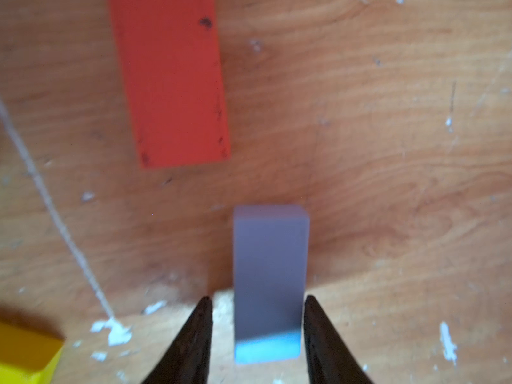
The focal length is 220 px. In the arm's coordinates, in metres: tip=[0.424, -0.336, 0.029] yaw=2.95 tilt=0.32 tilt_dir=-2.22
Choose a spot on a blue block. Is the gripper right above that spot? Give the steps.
Blue block: at (269, 265)
Where the gripper would land: (258, 307)
Gap right in the picture ≈ 0.002 m
Gap up in the picture ≈ 0.026 m
Picture right, in the arm's axes = (cos(yaw), sin(yaw)) = (cos(2.95), sin(2.95)) = (-0.982, 0.190)
Picture up, in the arm's axes = (-sin(yaw), cos(yaw)) = (-0.190, -0.982)
Move = gap right * picture right + gap up * picture up = 0.002 * (-0.982, 0.190) + 0.026 * (-0.190, -0.982) = (-0.007, -0.025) m
Target = tip + move = (0.424, -0.336) + (-0.007, -0.025) = (0.417, -0.361) m
Length of the move = sqrt((-0.007)^2 + (-0.025)^2) = 0.026 m
Lined up (within 0.02 m)? 0.026 >= 0.02, so no
